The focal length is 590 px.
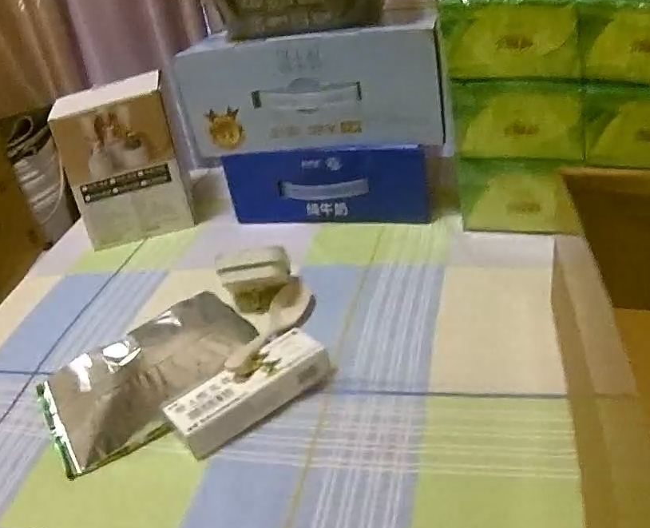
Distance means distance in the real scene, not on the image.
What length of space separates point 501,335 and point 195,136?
413mm

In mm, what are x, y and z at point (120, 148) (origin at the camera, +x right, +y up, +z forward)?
(-222, 137, 636)

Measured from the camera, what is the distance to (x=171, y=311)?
1.472 feet

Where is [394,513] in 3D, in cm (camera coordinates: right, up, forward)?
(4.4, -14.6, 33.3)

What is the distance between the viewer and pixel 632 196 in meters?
0.417

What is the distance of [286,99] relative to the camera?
23.45 inches

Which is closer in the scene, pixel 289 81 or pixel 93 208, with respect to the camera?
pixel 289 81

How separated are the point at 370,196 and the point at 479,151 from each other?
0.427ft

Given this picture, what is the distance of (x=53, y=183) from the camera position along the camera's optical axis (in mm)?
1552

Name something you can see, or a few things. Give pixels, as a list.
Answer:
- spoon (275, 327)

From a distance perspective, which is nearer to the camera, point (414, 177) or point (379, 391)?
point (379, 391)

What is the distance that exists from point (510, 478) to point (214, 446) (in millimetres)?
202

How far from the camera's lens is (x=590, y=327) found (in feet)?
1.056

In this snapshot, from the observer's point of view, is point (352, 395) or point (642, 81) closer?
point (352, 395)

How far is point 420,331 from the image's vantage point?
482mm

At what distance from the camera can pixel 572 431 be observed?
36.9 cm

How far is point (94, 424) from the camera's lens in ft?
1.302

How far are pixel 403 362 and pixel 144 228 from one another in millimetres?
381
